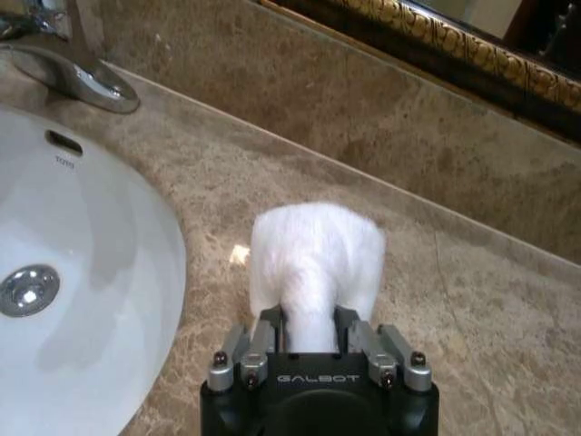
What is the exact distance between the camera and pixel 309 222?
0.22 meters

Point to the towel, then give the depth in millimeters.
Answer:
[318, 255], 209 millimeters

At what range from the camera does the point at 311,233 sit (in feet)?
0.72

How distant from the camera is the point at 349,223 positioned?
234mm

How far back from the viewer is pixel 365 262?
0.23 m

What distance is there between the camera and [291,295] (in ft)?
0.62

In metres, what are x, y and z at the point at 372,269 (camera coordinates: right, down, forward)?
(0.064, 0.028, 0.237)

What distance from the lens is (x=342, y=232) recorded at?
0.23m

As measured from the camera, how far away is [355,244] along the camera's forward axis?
0.756 ft

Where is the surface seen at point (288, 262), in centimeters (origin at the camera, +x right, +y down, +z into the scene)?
(-0.3, 2.1, 20.9)

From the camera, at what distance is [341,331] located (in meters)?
0.17
